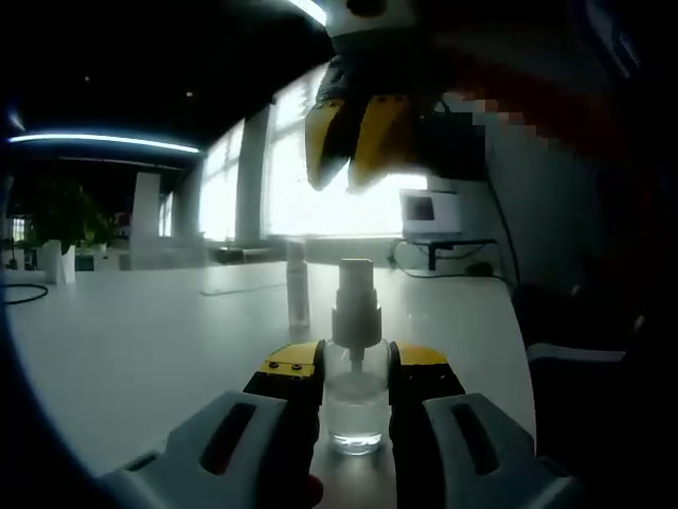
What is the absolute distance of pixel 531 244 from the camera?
88.1cm

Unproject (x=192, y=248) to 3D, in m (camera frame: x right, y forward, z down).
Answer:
(-0.808, 1.000, 0.015)

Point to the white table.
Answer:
(148, 339)

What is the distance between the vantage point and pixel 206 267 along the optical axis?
100.5cm

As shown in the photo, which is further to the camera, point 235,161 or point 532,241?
point 235,161

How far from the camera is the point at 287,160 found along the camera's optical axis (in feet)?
7.07

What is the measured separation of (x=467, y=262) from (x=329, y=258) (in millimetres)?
1067

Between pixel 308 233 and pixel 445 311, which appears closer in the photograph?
pixel 445 311

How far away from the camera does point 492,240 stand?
1022 mm

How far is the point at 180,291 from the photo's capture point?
0.46m

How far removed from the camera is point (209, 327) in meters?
0.26

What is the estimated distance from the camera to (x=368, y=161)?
84 mm

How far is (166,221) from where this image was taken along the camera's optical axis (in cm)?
415.6

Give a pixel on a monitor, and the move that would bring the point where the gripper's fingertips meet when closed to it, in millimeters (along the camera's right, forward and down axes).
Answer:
(429,212), offset (419, 917, -213)

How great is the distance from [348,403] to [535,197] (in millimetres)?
1307

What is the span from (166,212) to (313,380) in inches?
235.21

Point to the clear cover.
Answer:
(299, 278)

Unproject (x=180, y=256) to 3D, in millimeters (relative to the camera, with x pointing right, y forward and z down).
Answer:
(-849, 943, 53)

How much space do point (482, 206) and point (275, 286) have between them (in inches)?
42.96

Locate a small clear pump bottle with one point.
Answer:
(355, 398)

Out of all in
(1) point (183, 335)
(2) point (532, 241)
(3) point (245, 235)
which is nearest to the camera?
(1) point (183, 335)
